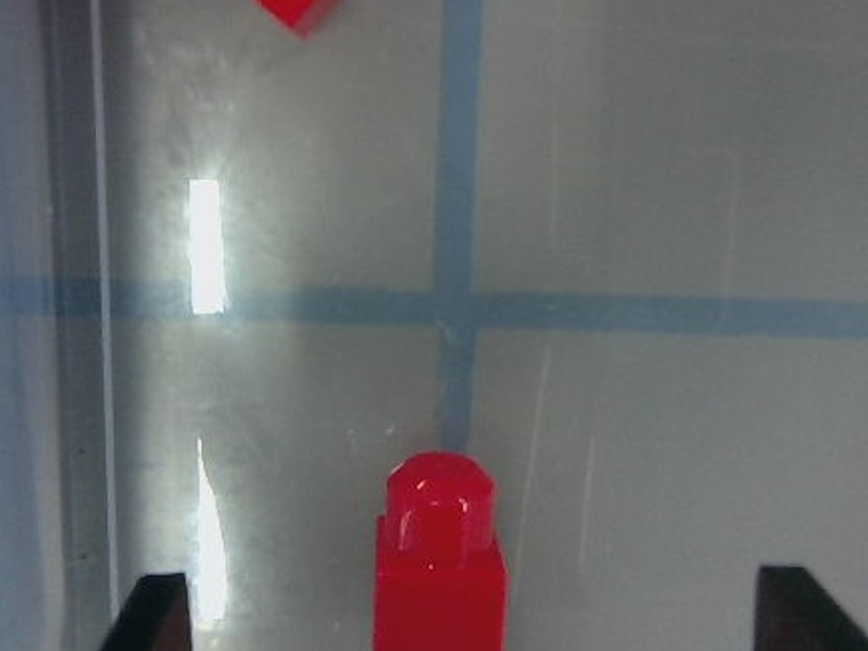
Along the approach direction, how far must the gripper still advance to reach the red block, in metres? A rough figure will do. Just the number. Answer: 0.08
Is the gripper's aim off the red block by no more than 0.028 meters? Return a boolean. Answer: False
